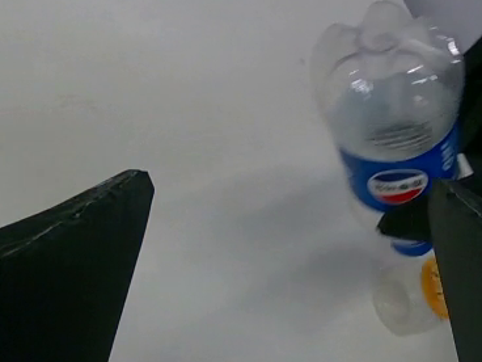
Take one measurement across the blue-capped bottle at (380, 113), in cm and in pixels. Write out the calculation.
Real size ~ 5.6 cm
Edges: (330, 130), (463, 85)
Size in pixels = sqrt((463 - 330)**2 + (130 - 85)**2) = 140 px
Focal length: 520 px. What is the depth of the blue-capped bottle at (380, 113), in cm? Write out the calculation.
Depth = focal length * real size / size in pixels = 520 * 5.6 / 140 = 20.8 cm
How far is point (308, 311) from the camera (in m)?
0.438
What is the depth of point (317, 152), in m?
0.534
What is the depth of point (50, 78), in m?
0.386
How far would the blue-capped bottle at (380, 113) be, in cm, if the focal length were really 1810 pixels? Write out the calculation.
Depth = focal length * real size / size in pixels = 1810 * 5.6 / 140 = 72.4 cm
